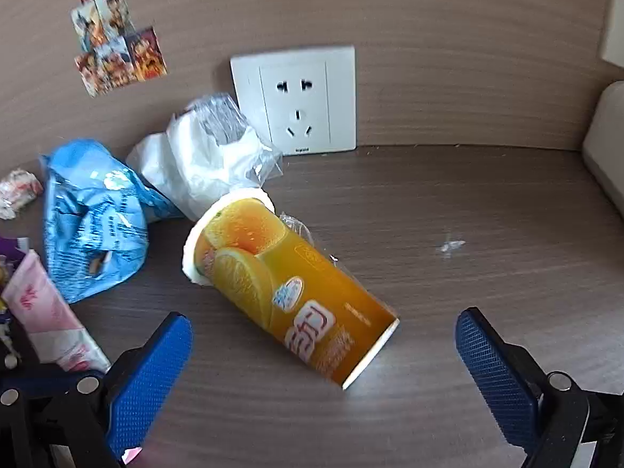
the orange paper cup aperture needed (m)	0.040
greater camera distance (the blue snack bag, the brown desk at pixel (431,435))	blue snack bag
